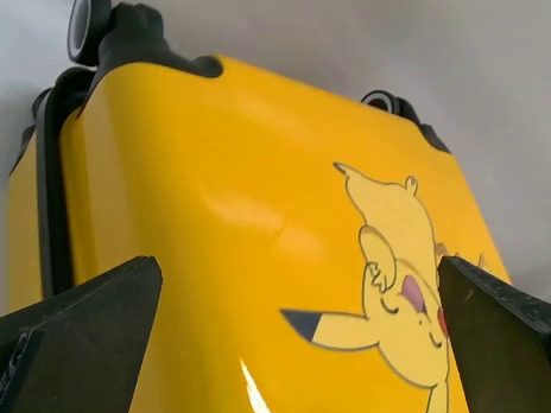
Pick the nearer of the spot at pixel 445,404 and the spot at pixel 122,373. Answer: Between the spot at pixel 445,404 and the spot at pixel 122,373, the one that comes first in depth is the spot at pixel 122,373.
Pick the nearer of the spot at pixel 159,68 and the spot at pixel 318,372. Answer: Between the spot at pixel 159,68 and the spot at pixel 318,372, the one that comes first in depth is the spot at pixel 318,372.
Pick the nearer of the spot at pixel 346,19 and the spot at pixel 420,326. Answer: Between the spot at pixel 346,19 and the spot at pixel 420,326, the one that comes first in depth is the spot at pixel 420,326.
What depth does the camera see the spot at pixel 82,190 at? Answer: The estimated depth of the spot at pixel 82,190 from the camera is 275 mm.
